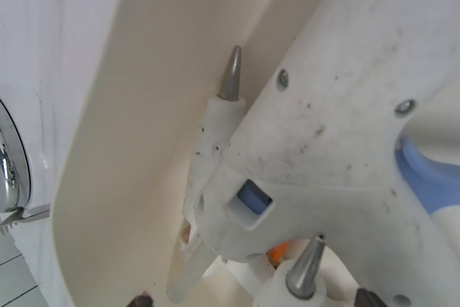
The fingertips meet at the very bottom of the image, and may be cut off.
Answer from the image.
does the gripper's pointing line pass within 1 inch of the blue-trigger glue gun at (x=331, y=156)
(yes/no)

no

